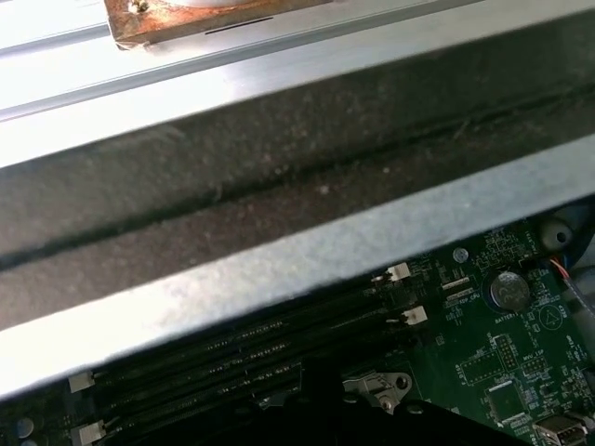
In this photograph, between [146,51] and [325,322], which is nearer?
[325,322]

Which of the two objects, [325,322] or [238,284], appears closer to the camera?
[238,284]

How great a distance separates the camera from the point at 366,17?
239mm

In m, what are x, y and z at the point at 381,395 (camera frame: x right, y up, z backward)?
(0.038, -0.076, -0.166)

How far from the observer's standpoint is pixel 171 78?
8.69 inches

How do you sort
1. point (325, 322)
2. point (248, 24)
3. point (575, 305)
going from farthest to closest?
point (248, 24), point (575, 305), point (325, 322)

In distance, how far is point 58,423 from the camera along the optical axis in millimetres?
160

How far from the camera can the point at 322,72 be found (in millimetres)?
228

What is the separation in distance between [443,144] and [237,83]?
0.21 m

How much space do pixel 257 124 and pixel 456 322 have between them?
17.8 centimetres

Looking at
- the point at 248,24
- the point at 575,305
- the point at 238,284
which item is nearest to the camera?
the point at 238,284

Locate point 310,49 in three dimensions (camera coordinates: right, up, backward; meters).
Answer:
(0.008, 0.113, -0.232)

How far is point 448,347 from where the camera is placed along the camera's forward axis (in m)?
0.18

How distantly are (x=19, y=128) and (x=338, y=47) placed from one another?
7.72 inches

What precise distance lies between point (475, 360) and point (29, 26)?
31.6cm

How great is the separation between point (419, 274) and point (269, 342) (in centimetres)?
8.2

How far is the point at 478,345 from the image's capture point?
179 mm

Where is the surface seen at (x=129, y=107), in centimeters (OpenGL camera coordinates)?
(-9.9, 7.1, -21.5)

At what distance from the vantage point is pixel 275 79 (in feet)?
0.74

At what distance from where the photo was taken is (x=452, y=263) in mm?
187

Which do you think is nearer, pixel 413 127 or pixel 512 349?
pixel 413 127

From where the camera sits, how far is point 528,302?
0.18 m
